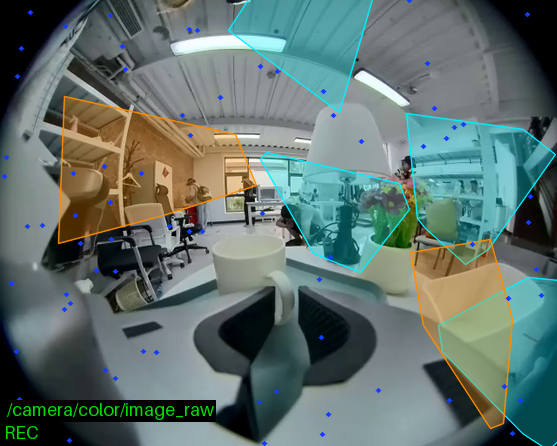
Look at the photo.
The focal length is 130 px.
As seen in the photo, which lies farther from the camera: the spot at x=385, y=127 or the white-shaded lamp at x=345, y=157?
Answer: the spot at x=385, y=127
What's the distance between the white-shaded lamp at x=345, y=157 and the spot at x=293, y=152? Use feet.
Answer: 18 ft
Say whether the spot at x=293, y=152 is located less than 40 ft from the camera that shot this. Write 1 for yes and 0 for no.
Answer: 1
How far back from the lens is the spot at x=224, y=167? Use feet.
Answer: 15 ft
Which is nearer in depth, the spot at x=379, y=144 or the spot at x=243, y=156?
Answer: the spot at x=379, y=144
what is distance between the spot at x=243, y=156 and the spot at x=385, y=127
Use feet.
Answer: 16 ft
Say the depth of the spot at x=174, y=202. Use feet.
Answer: 10 ft
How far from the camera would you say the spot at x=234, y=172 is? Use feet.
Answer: 15 ft
